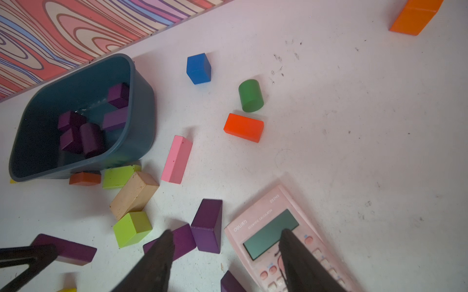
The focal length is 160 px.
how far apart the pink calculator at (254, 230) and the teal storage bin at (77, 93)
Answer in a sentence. Measured in 3D, the distance from the pink calculator at (254, 230) to the teal storage bin at (77, 93) is 39.5 cm.
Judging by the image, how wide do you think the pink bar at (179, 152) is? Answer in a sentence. Edge to edge, the pink bar at (179, 152) spans 2.8 cm.
